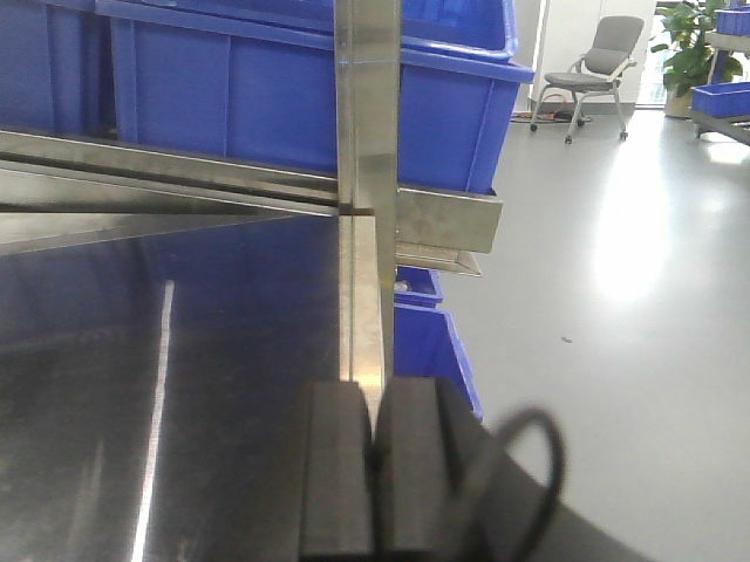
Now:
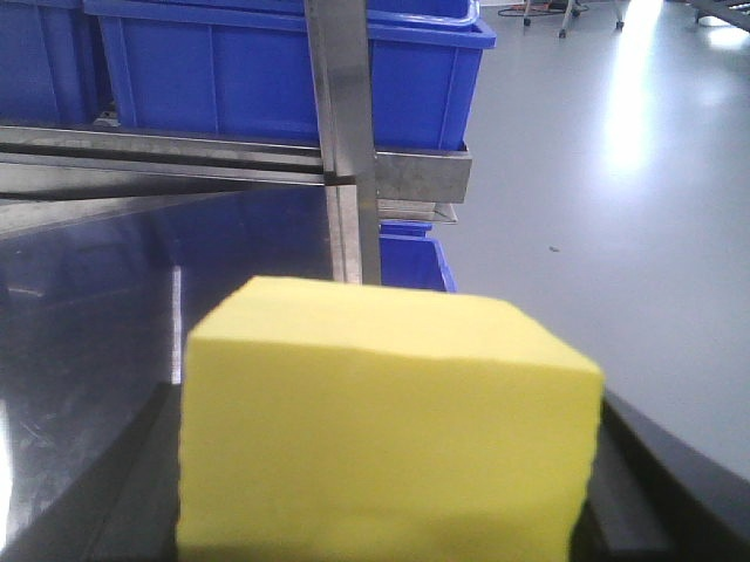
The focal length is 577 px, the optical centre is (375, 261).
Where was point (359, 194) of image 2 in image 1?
[377, 228]
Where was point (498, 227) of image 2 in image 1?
[506, 314]
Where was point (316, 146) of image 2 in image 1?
[333, 177]
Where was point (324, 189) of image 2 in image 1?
[337, 219]
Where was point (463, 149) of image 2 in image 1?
[492, 194]
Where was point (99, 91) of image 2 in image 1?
[101, 107]
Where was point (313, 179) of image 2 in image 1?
[326, 211]
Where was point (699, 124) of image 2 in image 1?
[707, 228]
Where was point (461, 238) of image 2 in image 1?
[467, 322]
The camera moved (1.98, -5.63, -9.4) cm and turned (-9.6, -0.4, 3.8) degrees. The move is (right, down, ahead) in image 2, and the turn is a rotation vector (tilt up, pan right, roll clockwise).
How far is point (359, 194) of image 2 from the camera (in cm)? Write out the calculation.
Match in image 1: (377, 228)
Lens distortion: small
Without the rotation = (377, 228) rotated by (9.6, 0.4, -3.8) degrees = (376, 129)
Parallax in y = 129 − 194 = -65 px
Pixels from centre = 129 − 261 = -132 px
Depth = (focal length × move down − pixels from centre × move ahead) ÷ parallax = (577 × (-5.63) − (-132) × (-9.4)) ÷ (-65) = (-3248.51 − 1240.8) ÷ (-65) = -4489.31 ÷ (-65) = 69.1 cm
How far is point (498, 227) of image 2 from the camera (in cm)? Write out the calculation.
Match in image 1: (506, 314)
Lens distortion: small
Without the rotation = (506, 314) rotated by (9.6, 0.4, -3.8) degrees = (510, 208)
Parallax in y = 208 − 227 = -19 px
Pixels from centre = 208 − 261 = -53 px
Depth = (focal length × move down − pixels from centre × move ahead) ÷ parallax = (577 × (-5.63) − (-53) × (-9.4)) ÷ (-19) = (-3248.51 − 498.2) ÷ (-19) = -3746.71 ÷ (-19) = 197.2 cm
